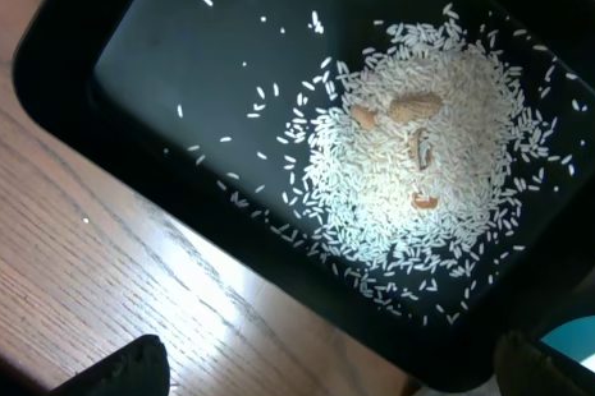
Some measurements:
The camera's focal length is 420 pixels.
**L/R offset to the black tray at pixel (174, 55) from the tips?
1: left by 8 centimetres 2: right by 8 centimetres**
1

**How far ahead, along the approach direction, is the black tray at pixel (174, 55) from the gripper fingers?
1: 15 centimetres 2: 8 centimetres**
1

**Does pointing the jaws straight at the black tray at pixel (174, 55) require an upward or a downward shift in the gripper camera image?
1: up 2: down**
1

